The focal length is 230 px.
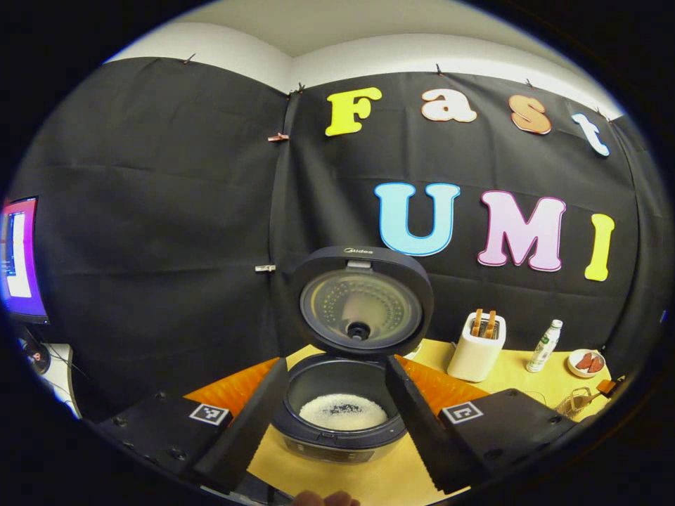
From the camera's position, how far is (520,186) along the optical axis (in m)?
0.581

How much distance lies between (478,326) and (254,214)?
0.967 metres

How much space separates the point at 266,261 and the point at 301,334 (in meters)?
0.664

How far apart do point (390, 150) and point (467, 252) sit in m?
0.536

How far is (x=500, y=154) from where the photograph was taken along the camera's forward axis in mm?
599

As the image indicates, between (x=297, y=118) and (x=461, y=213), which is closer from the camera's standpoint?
(x=461, y=213)

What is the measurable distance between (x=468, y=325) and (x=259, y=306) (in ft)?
2.840

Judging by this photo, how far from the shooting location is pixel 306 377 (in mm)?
365

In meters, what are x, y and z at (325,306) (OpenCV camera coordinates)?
(-0.020, 0.105, 0.380)

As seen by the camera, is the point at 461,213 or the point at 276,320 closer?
the point at 461,213

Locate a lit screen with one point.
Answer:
[20, 257]

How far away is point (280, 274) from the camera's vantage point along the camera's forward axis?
106.8 cm

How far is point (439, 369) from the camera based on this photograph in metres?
0.554

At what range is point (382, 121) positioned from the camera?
2.593 ft

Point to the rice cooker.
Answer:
(343,429)

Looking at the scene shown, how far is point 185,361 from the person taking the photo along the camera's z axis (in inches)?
24.70

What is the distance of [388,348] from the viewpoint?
0.379 meters

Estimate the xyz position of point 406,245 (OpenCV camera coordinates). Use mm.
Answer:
(257, -31, 804)
